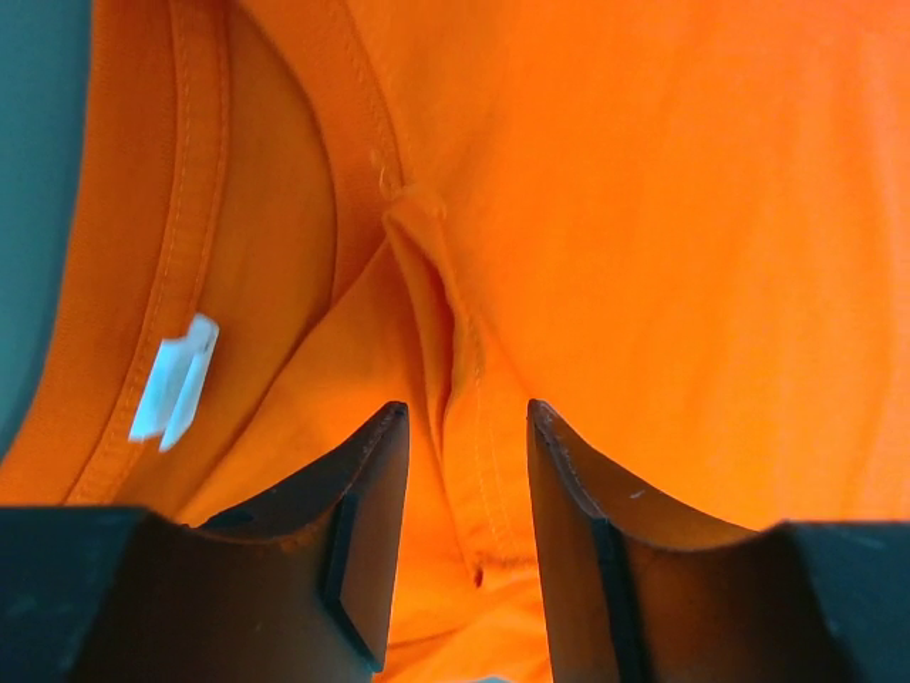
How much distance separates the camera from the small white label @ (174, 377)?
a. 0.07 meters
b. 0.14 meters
b. 0.14 meters
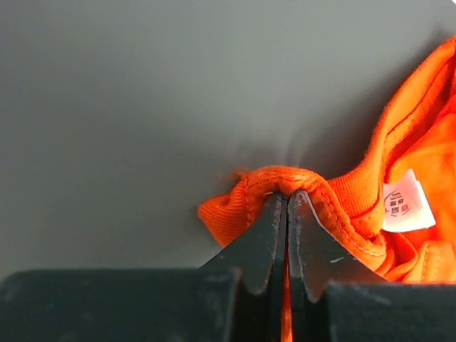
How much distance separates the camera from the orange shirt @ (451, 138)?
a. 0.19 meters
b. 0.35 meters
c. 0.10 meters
a. 0.19 meters
